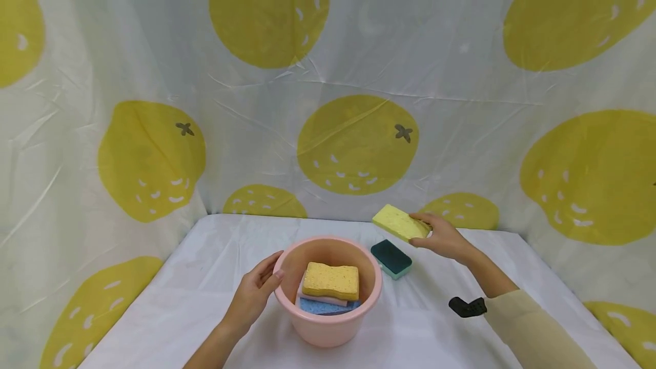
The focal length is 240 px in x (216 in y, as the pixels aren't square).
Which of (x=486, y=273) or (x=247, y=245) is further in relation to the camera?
(x=247, y=245)

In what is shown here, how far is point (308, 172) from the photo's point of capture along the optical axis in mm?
702

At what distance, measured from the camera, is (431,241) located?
1.592 ft

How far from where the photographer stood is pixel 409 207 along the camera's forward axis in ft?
2.433

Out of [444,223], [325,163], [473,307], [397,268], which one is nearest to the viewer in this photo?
[473,307]

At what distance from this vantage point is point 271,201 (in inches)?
30.15

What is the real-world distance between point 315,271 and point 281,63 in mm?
523

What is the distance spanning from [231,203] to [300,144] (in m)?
0.346

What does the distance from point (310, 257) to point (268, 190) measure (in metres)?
0.308

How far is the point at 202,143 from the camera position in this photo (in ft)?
2.288

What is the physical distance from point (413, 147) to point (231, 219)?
61.0cm

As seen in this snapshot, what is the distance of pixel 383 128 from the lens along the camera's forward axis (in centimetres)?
62.4

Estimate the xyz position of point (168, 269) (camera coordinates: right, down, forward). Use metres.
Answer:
(-0.392, 0.241, 0.611)

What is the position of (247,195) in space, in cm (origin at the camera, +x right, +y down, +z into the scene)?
(-24.0, 4.2, 76.7)

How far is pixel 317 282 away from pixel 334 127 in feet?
1.345

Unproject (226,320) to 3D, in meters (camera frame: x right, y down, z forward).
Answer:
(-0.152, 0.243, 0.383)

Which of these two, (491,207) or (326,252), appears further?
(491,207)

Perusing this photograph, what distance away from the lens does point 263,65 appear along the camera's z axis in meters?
0.559

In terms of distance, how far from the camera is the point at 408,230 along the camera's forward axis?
1.770 feet

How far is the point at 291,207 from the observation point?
0.779 metres

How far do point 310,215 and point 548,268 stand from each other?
0.660 meters

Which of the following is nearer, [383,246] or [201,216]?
[383,246]

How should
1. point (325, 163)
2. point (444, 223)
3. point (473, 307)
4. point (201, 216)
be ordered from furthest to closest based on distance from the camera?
1. point (201, 216)
2. point (325, 163)
3. point (444, 223)
4. point (473, 307)
